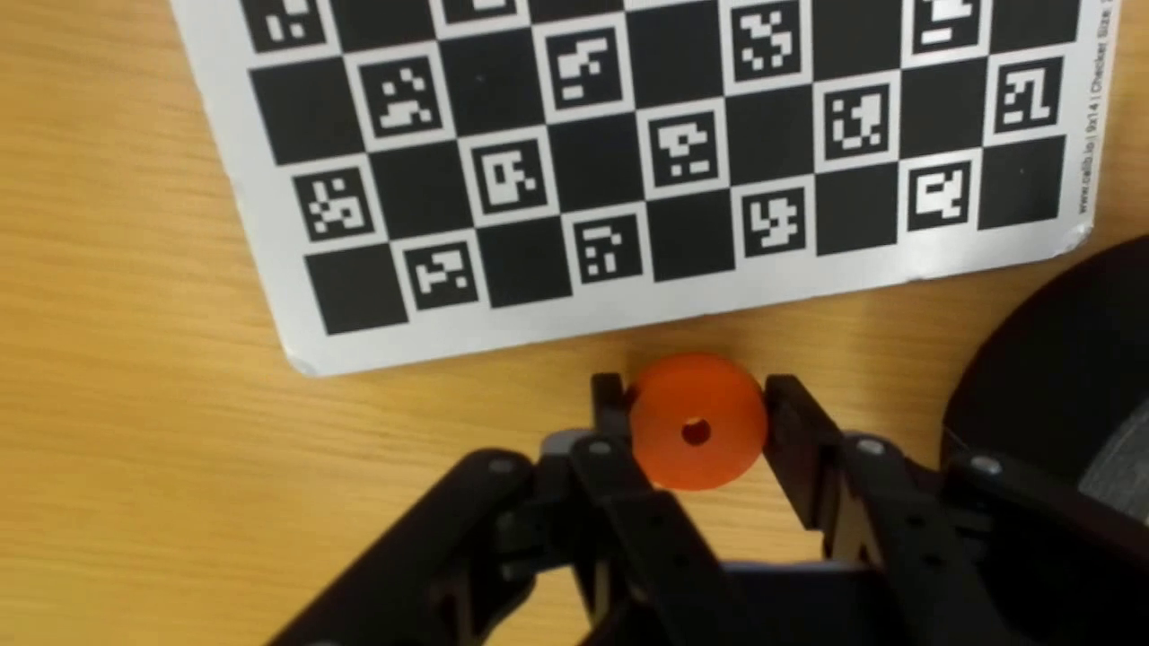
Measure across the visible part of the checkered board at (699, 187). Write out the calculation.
Actual size ≈ 19.9 cm
Opposite edges: (234, 187), (1095, 187)
Size in pixels = 1095 − 234 = 861 px
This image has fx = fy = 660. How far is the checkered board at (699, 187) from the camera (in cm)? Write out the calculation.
Distance = focal length × actual size ÷ size in pixels = 660 × 19.9 ÷ 861 = 15.3 cm
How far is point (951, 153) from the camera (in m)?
0.15
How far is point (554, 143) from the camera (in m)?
0.14
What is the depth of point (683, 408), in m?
0.16
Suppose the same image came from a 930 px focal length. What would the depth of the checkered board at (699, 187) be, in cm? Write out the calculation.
Distance = focal length × actual size ÷ size in pixels = 930 × 19.9 ÷ 861 = 21.5 cm
